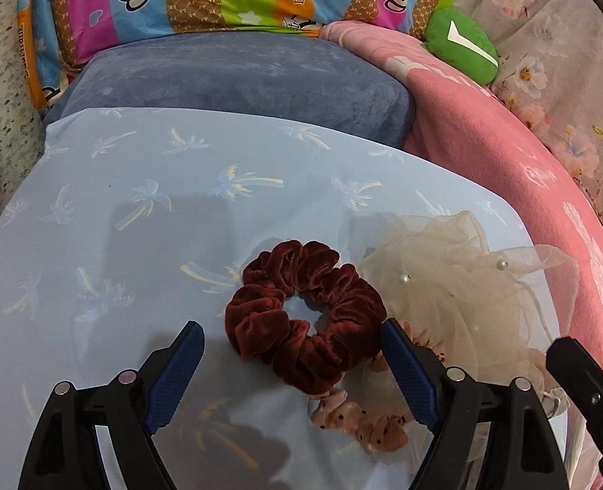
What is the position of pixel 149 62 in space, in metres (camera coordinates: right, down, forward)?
(-0.261, -0.322, 0.313)

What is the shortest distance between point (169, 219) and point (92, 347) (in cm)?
10.1

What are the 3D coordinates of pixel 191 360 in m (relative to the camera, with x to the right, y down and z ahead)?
(-0.045, 0.047, 0.093)

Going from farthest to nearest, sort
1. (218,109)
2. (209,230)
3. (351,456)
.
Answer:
(218,109)
(209,230)
(351,456)

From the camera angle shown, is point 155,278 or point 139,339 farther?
point 155,278

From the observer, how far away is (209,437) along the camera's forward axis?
0.323 feet

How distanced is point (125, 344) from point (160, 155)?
0.163 m

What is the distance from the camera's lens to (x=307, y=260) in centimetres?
13.9

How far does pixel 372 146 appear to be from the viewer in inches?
10.51

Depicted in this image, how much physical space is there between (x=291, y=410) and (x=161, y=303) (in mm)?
94

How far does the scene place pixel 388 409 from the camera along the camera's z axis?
0.355 feet

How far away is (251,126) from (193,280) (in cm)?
17.3

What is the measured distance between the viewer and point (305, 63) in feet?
1.425

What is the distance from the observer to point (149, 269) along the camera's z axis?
0.142 metres

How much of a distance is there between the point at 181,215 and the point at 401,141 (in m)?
0.568

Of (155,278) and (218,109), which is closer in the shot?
(155,278)

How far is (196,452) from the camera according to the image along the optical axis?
0.092 metres

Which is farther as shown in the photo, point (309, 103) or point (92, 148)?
point (309, 103)

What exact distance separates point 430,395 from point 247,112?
0.399 m

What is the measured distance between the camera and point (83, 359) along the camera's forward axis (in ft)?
0.327

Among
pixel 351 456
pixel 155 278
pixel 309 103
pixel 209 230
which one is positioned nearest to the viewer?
pixel 351 456

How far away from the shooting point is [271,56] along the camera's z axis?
1.403ft

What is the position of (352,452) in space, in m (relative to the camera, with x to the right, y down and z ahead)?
(0.029, 0.113, 0.108)
